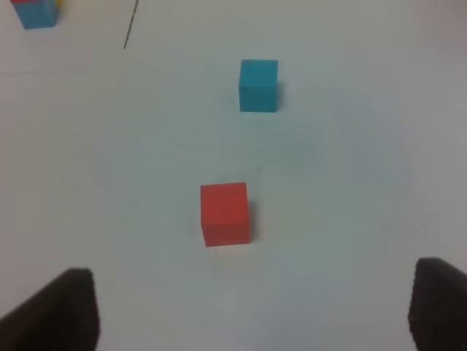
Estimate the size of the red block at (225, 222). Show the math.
Real size ≈ 5.3 cm
Edges: (222, 184), (227, 244)
Size in the image = √((227 − 222)² + (244 − 184)²) = 60 px
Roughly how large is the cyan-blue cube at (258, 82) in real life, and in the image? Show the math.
Real size ≈ 5.4 cm
Edges: (258, 60), (258, 111)
Size in the image = 111 − 60 = 51 px
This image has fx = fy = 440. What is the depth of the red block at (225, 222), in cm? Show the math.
Distance = focal length × real size ÷ size in the image = 440 × 5.3 ÷ 60 = 38.9 cm
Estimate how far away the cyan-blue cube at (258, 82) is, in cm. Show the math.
Distance = focal length × real size ÷ size in the image = 440 × 5.4 ÷ 51 = 46.6 cm
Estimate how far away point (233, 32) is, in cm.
57.9
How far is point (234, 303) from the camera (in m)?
0.36
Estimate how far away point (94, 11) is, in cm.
63.0
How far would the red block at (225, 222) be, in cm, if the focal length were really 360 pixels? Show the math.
Distance = focal length × real size ÷ size in the image = 360 × 5.3 ÷ 60 = 31.8 cm
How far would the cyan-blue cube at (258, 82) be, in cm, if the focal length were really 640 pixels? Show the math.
Distance = focal length × real size ÷ size in the image = 640 × 5.4 ÷ 51 = 67.8 cm
